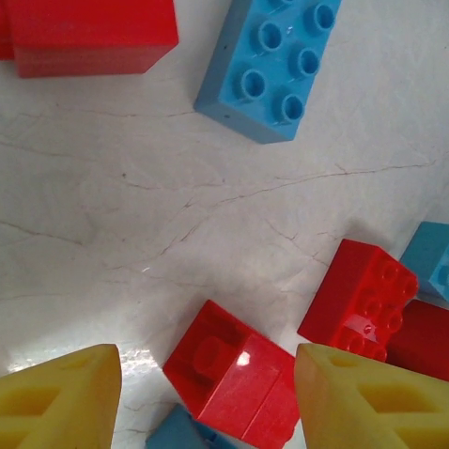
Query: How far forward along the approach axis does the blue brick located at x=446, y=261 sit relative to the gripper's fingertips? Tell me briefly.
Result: About 8 cm, forward only.
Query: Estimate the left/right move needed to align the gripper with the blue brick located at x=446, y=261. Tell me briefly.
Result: Best guess: 11 cm right.
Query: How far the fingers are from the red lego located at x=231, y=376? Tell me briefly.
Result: Around 2 cm to the red lego located at x=231, y=376.
